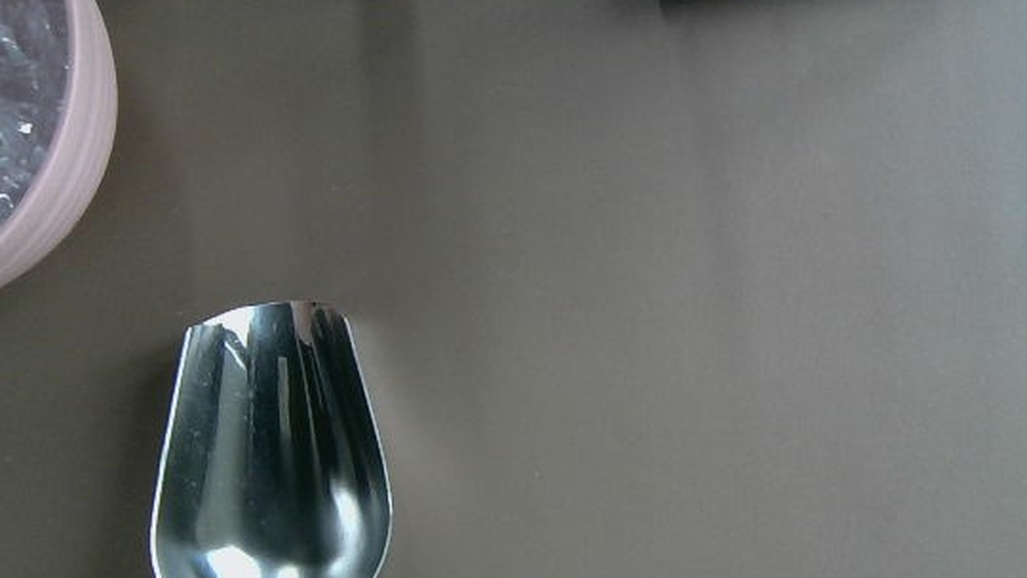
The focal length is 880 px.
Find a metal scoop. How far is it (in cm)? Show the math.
Pixel: (272, 514)
Endpoints: (150, 545), (374, 577)
Apparent size = sqrt((374 - 150)^2 + (577 - 545)^2) = 226 px
Physical size ≈ 9.0 cm
Depth = focal length * physical size / apparent size = 880 * 9.0 / 226 = 35.0 cm
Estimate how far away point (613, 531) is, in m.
0.400
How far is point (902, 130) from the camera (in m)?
0.411
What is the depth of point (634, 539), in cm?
40.0
